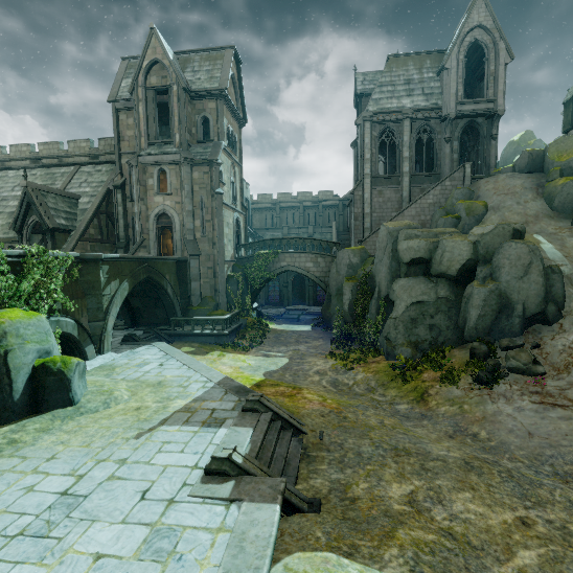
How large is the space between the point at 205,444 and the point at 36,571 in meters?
3.74

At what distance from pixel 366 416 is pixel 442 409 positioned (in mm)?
3287

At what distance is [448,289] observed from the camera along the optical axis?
17.5 meters

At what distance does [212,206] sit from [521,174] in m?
23.0

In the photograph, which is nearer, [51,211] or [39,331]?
[39,331]

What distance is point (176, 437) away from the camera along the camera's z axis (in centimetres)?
849

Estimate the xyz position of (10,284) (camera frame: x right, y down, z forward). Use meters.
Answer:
(-9.20, -0.04, 11.18)

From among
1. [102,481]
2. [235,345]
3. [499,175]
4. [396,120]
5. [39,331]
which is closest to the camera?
[102,481]

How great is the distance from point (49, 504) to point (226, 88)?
28066mm

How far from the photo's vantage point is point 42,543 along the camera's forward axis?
17.3ft

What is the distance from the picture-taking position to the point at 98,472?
7108 mm

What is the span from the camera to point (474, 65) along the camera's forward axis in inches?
1246

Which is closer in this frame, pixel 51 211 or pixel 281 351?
pixel 281 351

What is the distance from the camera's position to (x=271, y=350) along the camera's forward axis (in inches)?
856

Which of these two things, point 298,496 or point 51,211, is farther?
point 51,211

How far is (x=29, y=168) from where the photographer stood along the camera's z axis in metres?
31.6

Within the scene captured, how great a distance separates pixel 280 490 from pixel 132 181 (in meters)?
28.4

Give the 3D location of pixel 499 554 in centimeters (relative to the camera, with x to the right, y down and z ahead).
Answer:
(391, 494, 603)

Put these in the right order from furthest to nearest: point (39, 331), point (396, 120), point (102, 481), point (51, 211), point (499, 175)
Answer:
1. point (396, 120)
2. point (499, 175)
3. point (51, 211)
4. point (39, 331)
5. point (102, 481)

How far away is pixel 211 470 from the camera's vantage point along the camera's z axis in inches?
277

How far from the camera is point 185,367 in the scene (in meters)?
14.4

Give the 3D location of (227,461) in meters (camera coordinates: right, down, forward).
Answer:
(-1.24, 3.68, 6.91)

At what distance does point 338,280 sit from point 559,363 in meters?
15.4
